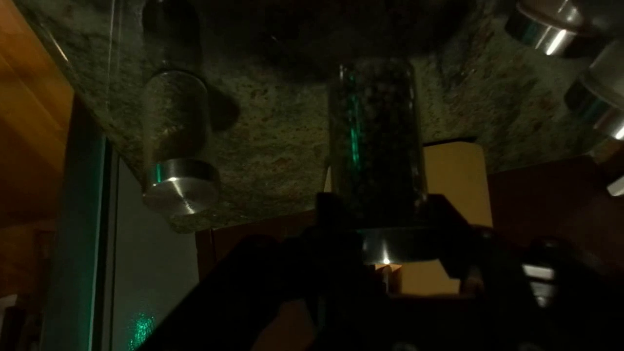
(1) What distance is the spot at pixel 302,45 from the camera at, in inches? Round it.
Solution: Maybe 10 in.
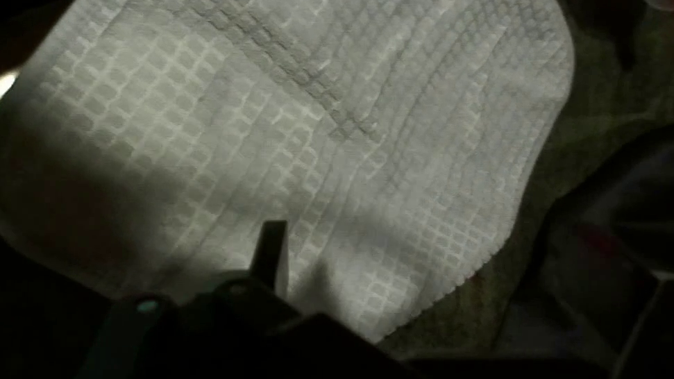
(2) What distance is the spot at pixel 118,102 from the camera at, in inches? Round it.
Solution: Maybe 12 in.
